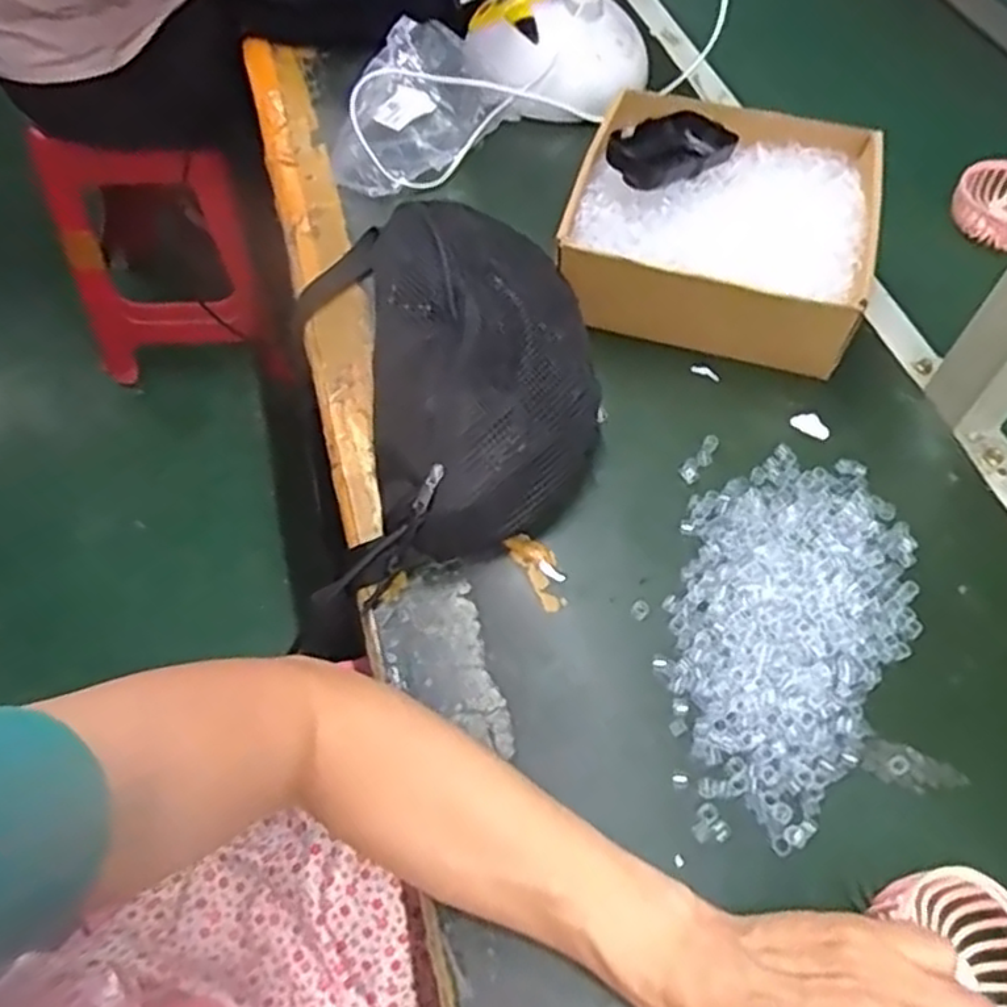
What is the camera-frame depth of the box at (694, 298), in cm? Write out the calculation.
Opposite edges: (570, 194), (876, 263)
Physical span parallel to the image plane ~ 23.4 cm
Span in pixels = sqrt((876 - 570)**2 + (263 - 194)**2) = 314 px
Focal length ~ 810 px
Depth = focal length * physical span / span in pixels = 810 * 23.4 / 314 = 60.4 cm
